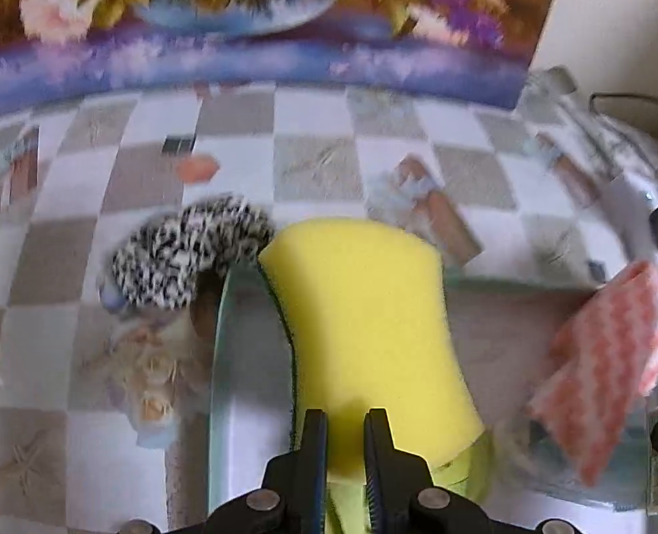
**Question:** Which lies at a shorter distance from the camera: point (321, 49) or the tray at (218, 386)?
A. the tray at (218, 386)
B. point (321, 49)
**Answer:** A

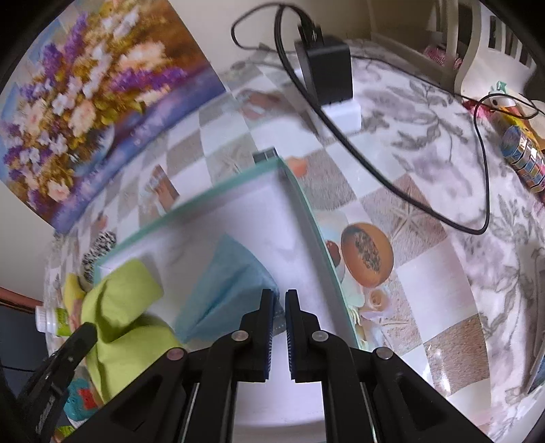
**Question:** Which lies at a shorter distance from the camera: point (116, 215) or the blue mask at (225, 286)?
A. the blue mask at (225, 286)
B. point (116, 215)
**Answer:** A

